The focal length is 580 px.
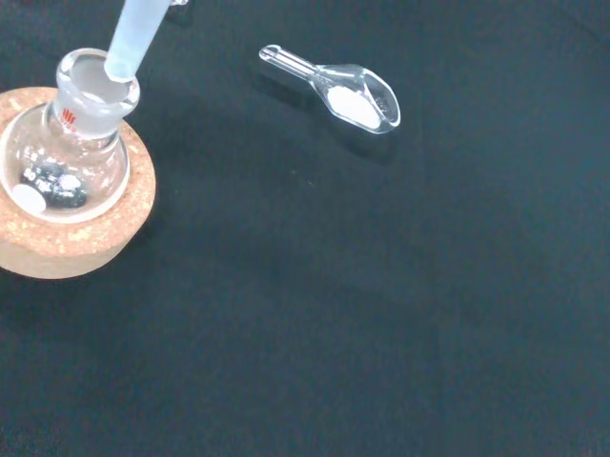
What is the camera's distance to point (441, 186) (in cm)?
42.4

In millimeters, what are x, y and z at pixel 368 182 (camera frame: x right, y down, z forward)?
(40, -31, 384)

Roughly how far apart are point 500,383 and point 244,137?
22.7cm

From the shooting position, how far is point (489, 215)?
441 mm

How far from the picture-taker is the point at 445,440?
0.338m

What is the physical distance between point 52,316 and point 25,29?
0.146m

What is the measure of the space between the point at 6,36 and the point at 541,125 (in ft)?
1.440

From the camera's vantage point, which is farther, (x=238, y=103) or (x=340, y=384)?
(x=238, y=103)

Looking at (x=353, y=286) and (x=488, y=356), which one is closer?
(x=353, y=286)

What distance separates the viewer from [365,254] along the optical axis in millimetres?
358

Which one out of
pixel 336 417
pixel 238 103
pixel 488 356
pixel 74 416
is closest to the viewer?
pixel 74 416

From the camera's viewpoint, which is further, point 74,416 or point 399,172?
point 399,172

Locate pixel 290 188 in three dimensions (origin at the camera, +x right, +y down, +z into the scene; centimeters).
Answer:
(-1.0, -2.5, 34.5)

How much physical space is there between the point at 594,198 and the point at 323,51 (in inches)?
11.77

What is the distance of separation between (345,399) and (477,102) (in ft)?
0.963

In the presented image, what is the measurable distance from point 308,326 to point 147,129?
0.445 feet

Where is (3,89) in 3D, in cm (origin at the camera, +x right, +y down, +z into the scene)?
(-14.1, -6.5, 27.3)

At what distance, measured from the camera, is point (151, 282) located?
0.277 meters

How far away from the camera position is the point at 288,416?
0.950 feet

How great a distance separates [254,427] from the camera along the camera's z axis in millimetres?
278

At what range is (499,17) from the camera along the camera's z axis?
570 millimetres

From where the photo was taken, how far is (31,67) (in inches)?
11.22

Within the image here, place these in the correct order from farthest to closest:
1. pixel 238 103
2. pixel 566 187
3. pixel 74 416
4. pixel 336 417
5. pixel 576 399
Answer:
pixel 566 187, pixel 576 399, pixel 238 103, pixel 336 417, pixel 74 416
